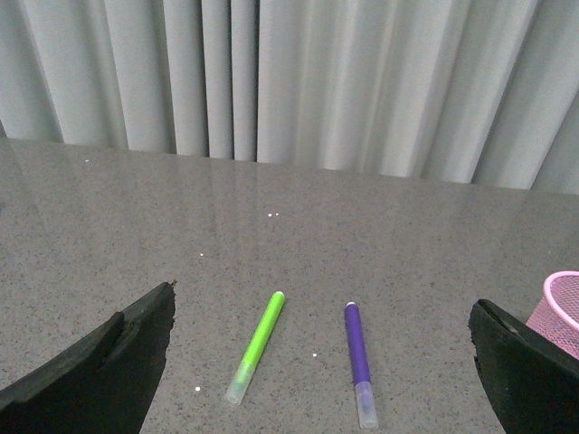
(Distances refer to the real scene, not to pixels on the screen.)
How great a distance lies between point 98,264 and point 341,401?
0.337 m

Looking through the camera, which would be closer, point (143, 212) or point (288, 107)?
point (143, 212)

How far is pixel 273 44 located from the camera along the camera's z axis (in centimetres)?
60.8

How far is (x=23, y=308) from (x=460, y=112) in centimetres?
72.4

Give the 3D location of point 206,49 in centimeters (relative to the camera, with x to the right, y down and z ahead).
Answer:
(-14.5, -30.4, 63.0)

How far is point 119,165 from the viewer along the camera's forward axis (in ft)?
2.296

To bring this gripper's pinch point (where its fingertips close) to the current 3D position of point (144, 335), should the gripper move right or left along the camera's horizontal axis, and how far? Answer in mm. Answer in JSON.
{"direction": "left", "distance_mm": 41}

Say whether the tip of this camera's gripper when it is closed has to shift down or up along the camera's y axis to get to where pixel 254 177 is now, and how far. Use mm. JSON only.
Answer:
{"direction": "up", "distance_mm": 106}

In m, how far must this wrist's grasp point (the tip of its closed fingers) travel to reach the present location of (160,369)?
0.046

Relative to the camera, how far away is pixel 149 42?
64.9 centimetres

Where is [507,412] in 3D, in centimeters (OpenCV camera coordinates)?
(5.2, 4.6, 8.5)

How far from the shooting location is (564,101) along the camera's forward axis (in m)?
0.610

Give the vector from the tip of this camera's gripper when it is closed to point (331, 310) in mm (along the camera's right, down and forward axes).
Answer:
(39, 79, 310)

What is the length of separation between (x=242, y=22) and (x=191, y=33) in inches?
3.86

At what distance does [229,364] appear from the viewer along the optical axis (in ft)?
1.128

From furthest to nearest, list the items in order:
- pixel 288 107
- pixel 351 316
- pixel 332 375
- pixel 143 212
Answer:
pixel 288 107 → pixel 143 212 → pixel 351 316 → pixel 332 375

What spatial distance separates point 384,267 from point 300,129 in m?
0.351

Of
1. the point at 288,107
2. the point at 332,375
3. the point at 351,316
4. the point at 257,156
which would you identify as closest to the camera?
the point at 332,375

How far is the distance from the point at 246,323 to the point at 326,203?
0.287 metres

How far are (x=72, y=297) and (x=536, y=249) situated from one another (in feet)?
2.062

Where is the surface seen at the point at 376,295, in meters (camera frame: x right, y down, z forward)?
(0.106, 0.088, 0.436)

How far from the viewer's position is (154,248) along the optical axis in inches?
19.31

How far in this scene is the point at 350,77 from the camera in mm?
633

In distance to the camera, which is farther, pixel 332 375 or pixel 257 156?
pixel 257 156

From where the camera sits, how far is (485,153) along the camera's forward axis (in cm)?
71.3

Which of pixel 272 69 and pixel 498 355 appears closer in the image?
pixel 498 355

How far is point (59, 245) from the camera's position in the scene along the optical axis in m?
0.483
